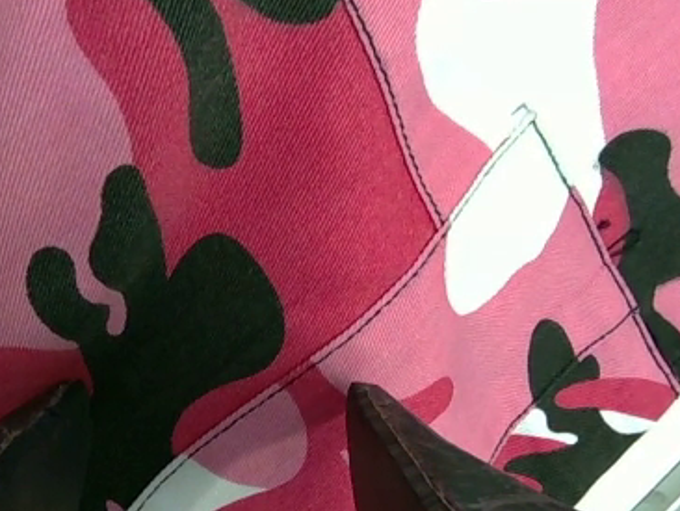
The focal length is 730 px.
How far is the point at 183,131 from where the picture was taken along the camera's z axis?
0.400 ft

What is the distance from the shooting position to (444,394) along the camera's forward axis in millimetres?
178

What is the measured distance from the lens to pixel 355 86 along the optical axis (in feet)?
0.44

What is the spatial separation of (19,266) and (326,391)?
2.81 inches

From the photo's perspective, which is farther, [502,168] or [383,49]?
[502,168]

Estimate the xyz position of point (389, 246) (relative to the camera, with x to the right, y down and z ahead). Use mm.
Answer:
(10, -2, 151)

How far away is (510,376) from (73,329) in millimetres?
112

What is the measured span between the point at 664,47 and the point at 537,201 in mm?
44

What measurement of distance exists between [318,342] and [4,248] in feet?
0.21

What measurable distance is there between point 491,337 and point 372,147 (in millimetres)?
64

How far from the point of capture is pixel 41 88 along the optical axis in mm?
108

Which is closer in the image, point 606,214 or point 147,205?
point 147,205

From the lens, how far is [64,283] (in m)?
0.12

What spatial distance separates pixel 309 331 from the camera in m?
0.15

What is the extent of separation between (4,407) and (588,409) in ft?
0.52

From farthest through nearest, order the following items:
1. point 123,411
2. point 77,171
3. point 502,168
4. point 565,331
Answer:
point 565,331, point 502,168, point 123,411, point 77,171

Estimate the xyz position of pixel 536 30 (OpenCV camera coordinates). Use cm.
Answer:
(3.8, -4.4, 15.5)

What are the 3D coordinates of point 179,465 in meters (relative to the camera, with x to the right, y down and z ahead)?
(-0.033, 0.044, 0.147)

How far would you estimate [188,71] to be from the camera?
11.8cm

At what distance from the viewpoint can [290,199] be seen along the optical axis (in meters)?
0.14

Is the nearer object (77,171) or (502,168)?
(77,171)

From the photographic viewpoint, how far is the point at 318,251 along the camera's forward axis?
14.3cm

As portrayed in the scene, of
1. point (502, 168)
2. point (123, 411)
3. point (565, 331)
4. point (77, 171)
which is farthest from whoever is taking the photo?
point (565, 331)
